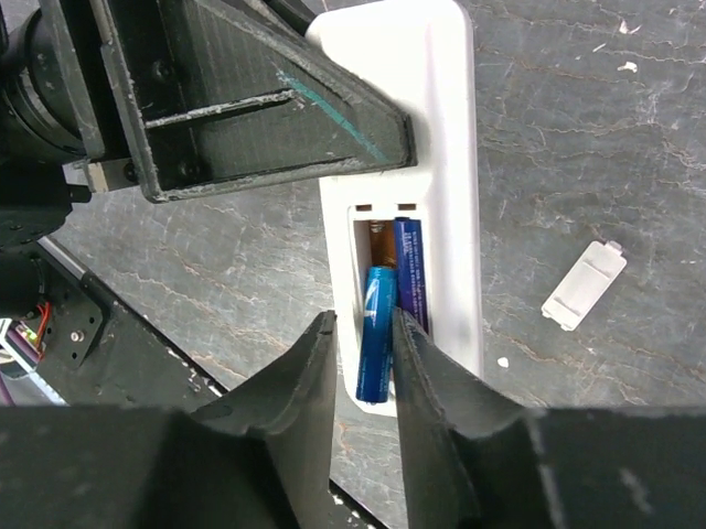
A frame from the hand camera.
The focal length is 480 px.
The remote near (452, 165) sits 13.1 cm from the camera.
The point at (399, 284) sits 14.6 cm from the camera.
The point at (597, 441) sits 3.1 cm from the camera.
